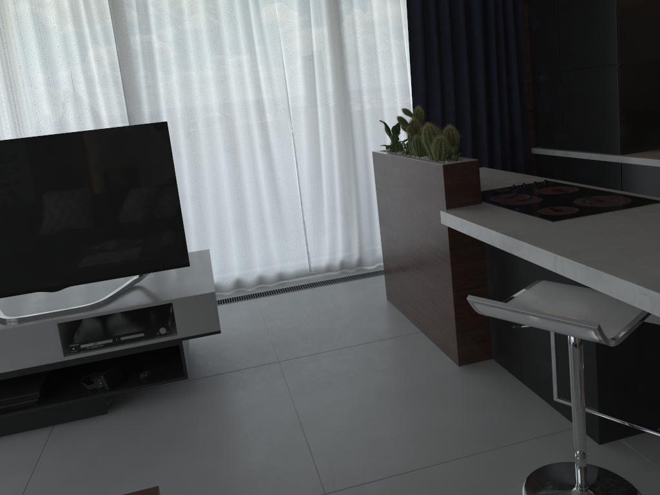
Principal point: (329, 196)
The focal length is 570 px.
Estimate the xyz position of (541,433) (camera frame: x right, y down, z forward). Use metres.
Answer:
(0.79, 0.88, 2.12)

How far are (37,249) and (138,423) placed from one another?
0.90 metres

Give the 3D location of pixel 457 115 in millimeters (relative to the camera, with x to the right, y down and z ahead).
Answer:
(987, -630, 4394)

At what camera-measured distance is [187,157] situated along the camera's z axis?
4.00 meters

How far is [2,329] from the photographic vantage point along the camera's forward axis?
7.94 ft

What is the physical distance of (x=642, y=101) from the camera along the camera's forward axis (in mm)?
3561

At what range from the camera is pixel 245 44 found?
13.0ft

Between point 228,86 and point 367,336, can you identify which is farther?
point 228,86

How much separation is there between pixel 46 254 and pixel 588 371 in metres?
2.31

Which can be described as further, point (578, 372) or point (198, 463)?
point (198, 463)

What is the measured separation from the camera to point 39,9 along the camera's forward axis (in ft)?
11.9

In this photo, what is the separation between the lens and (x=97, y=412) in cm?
260

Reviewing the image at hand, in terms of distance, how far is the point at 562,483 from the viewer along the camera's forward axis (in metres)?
1.81

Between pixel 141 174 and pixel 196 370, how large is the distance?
107 cm

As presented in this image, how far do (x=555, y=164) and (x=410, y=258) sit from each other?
1.77 metres

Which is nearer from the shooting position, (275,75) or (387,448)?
(387,448)

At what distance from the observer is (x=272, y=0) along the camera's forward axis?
397 cm

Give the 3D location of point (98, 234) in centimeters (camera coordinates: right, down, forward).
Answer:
(-107, 17, 264)

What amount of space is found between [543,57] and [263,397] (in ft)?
10.3

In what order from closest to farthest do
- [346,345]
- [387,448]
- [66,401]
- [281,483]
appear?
1. [281,483]
2. [387,448]
3. [66,401]
4. [346,345]

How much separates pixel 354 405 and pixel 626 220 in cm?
132

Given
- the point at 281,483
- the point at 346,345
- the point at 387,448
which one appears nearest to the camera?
the point at 281,483

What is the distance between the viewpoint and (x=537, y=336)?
231 cm
